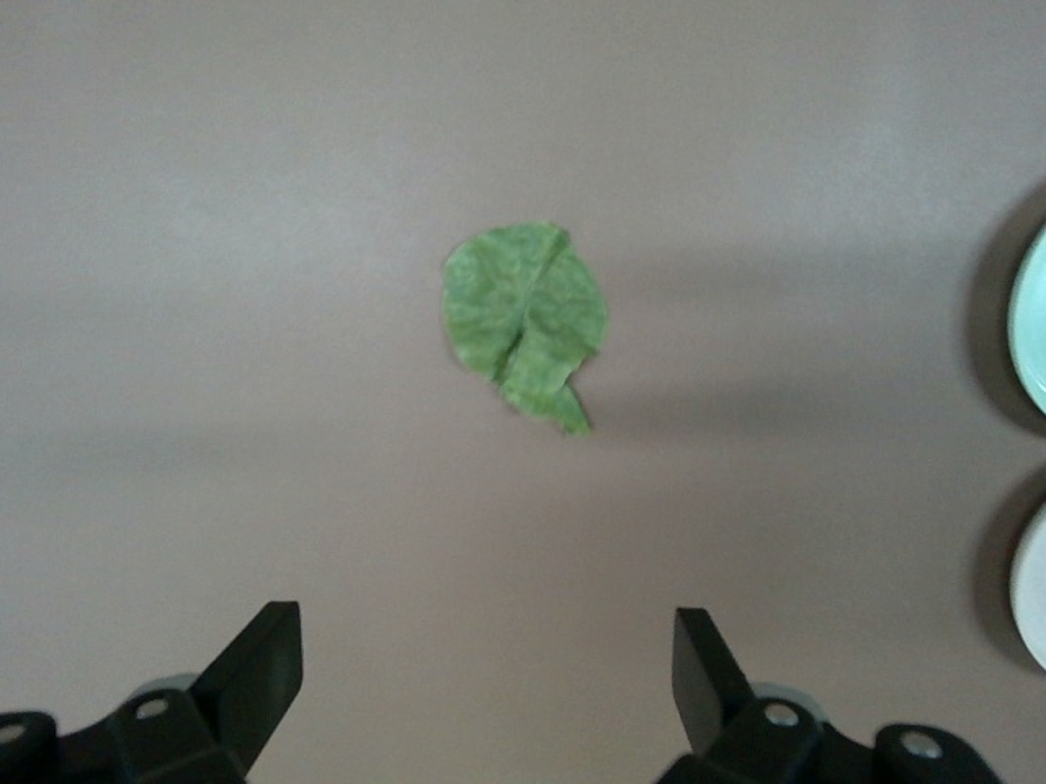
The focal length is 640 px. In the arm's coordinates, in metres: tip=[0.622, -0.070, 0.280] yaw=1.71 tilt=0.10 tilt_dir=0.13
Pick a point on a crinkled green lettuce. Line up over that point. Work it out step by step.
Crinkled green lettuce: at (525, 309)
Going straight down, the gripper lands at: (513, 409)
Gap right in the picture: about 0.010 m
Gap up in the picture: about 0.070 m
Picture right, in the arm's axes = (cos(yaw), sin(yaw)) = (cos(1.71), sin(1.71)) = (-0.139, 0.990)
Picture up, in the arm's axes = (-sin(yaw), cos(yaw)) = (-0.990, -0.139)
Move = gap right * picture right + gap up * picture up = 0.010 * (-0.139, 0.990) + 0.070 * (-0.990, -0.139) = (-0.071, 0.000) m
New position = tip + move = (0.622, -0.070) + (-0.071, 0.000) = (0.551, -0.070) m
Distance to move = sqrt((-0.071)^2 + 0.000^2) = 0.071 m
Lined up to begin with (within 0.02 m)? 0.071 >= 0.02, so no
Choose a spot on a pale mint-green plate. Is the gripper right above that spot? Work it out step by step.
Pale mint-green plate: at (1022, 342)
Going straight down, the gripper lands at: (513, 409)
Gap right in the picture: about 0.343 m
Gap up in the picture: about 0.044 m
Picture right, in the arm's axes = (cos(yaw), sin(yaw)) = (cos(1.71), sin(1.71)) = (-0.139, 0.990)
Picture up, in the arm's axes = (-sin(yaw), cos(yaw)) = (-0.990, -0.139)
Move = gap right * picture right + gap up * picture up = 0.343 * (-0.139, 0.990) + 0.044 * (-0.990, -0.139) = (-0.091, 0.333) m
New position = tip + move = (0.622, -0.070) + (-0.091, 0.333) = (0.531, 0.263) m
Distance to move = sqrt((-0.091)^2 + 0.333^2) = 0.345 m
Lined up (within 0.02 m)? 0.345 >= 0.02, so no
